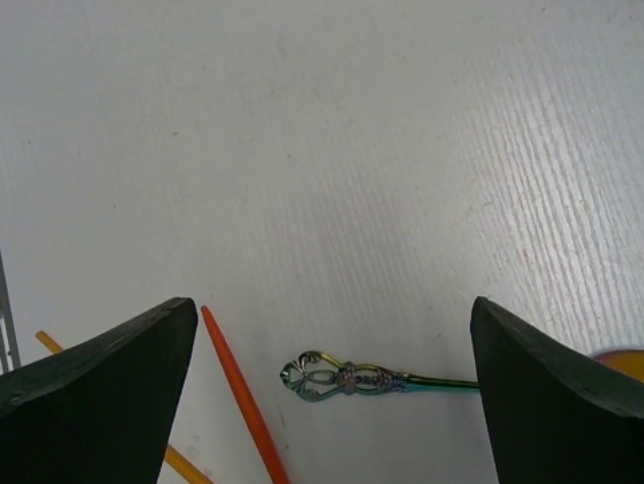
The depth of point (334, 271) is 0.27 m.
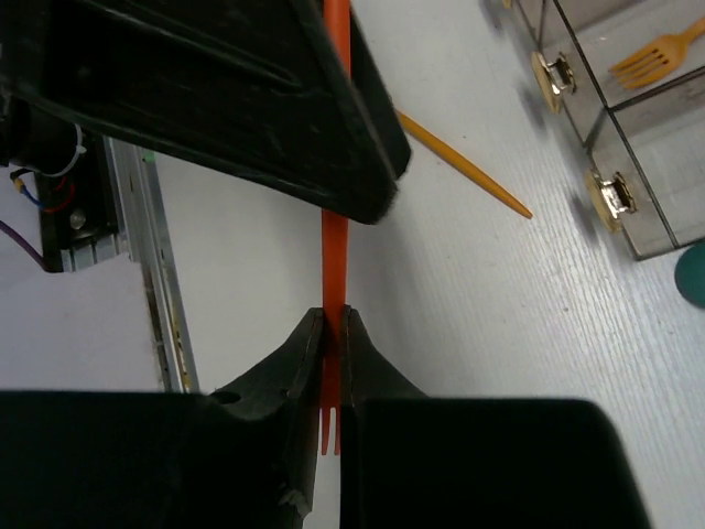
The depth of point (127, 338) is 0.39 m.
